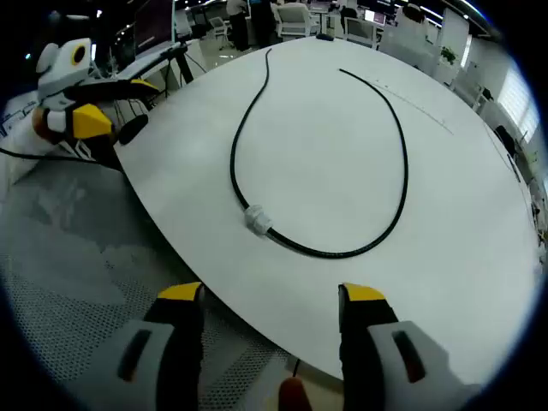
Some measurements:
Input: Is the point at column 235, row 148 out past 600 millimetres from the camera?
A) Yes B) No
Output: B
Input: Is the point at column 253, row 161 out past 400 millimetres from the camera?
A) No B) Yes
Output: A
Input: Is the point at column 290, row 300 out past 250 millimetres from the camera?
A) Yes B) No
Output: B
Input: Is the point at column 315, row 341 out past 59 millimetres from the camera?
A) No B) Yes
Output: B
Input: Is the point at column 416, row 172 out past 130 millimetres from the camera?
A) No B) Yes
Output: B
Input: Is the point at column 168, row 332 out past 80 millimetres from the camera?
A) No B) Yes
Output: A
